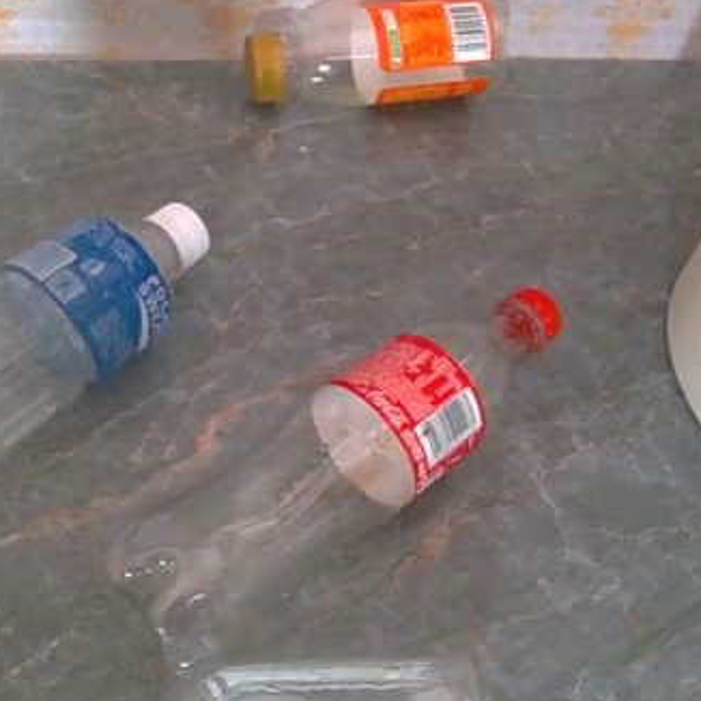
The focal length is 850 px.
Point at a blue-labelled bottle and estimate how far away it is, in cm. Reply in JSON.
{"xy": [72, 310], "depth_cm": 34.3}
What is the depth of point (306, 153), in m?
0.508
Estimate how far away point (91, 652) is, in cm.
32.7
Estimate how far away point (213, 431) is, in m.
0.391
